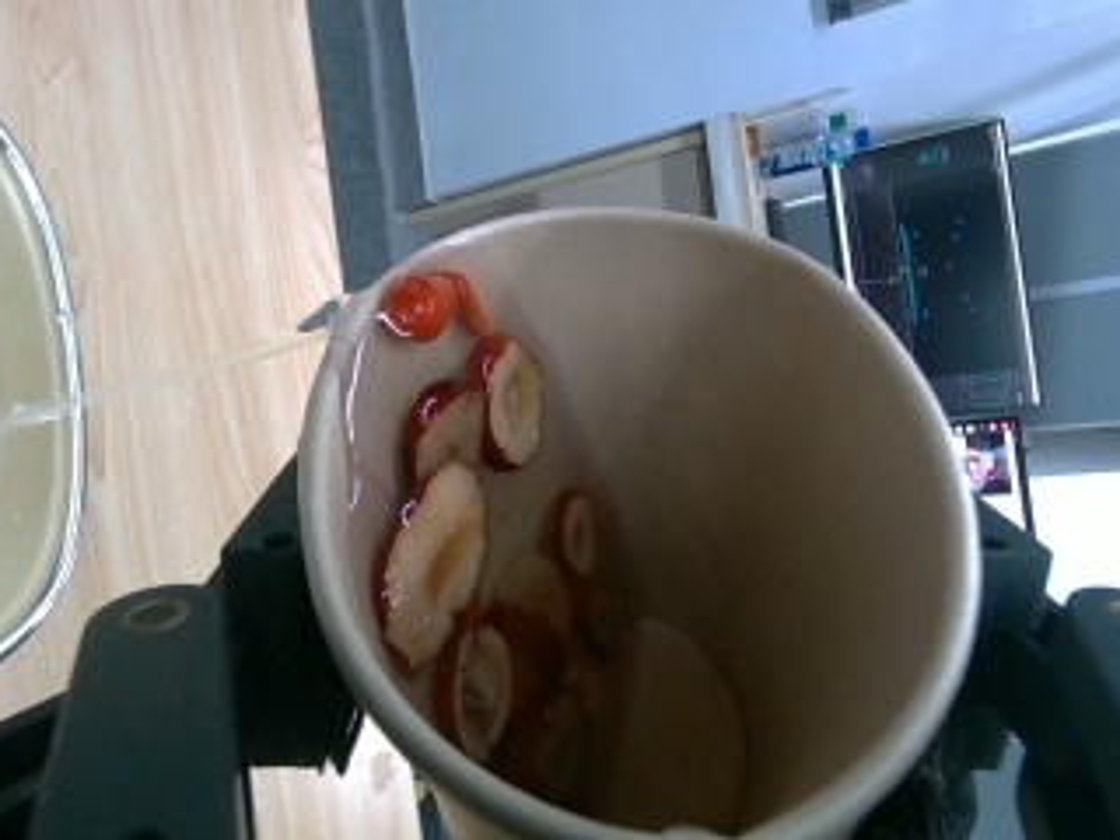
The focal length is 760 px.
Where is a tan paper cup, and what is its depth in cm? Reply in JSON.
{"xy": [750, 428], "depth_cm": 11.0}
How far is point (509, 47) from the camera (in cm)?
152.0
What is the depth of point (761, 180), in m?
1.466
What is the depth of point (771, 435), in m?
0.106
